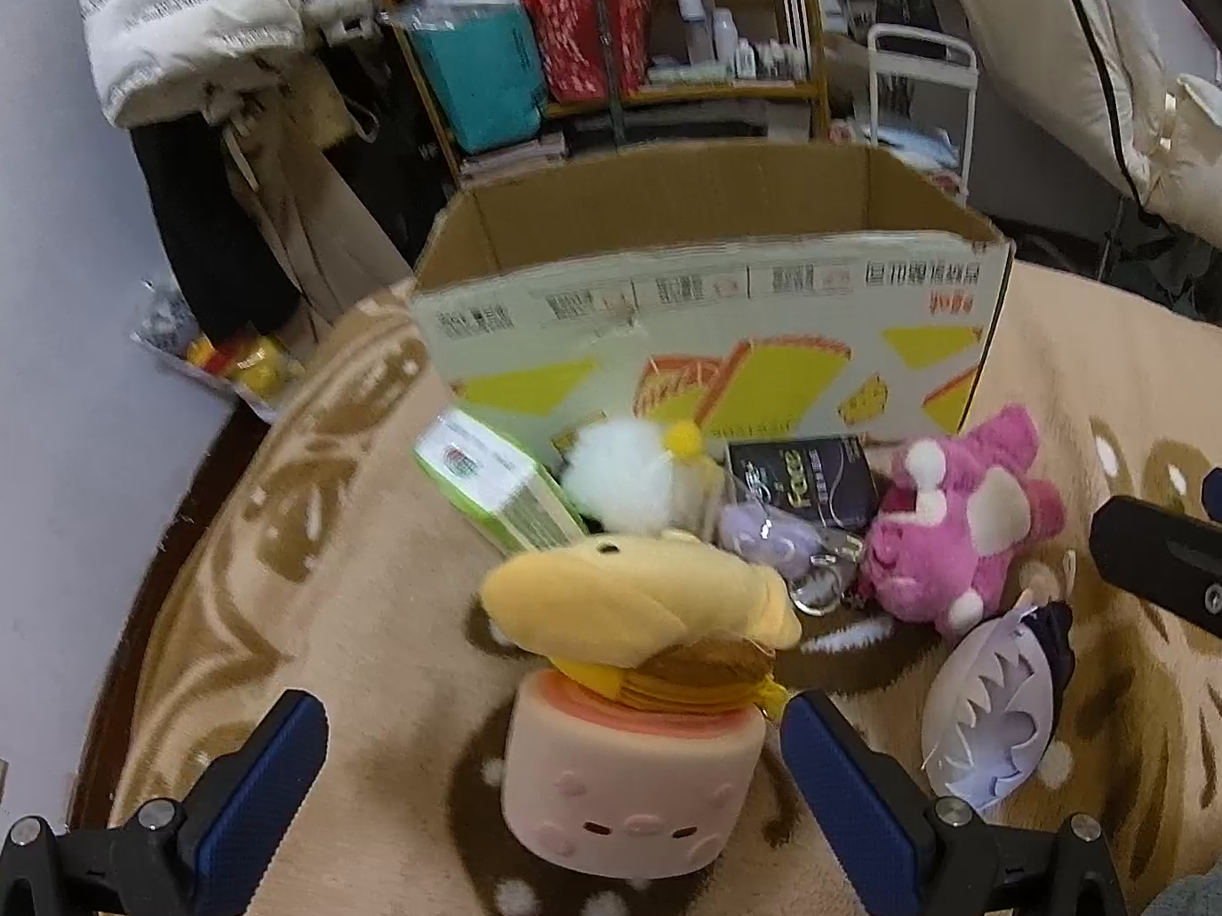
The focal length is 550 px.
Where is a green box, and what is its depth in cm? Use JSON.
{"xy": [495, 487], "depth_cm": 17.5}
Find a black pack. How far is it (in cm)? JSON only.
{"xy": [802, 484], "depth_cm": 21.4}
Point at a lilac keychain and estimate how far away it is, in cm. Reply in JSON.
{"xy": [767, 528], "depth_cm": 19.2}
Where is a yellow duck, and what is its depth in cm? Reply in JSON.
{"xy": [625, 600], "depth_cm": 14.9}
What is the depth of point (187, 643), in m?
0.29
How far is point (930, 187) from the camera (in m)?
0.18
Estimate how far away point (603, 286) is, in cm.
17.4
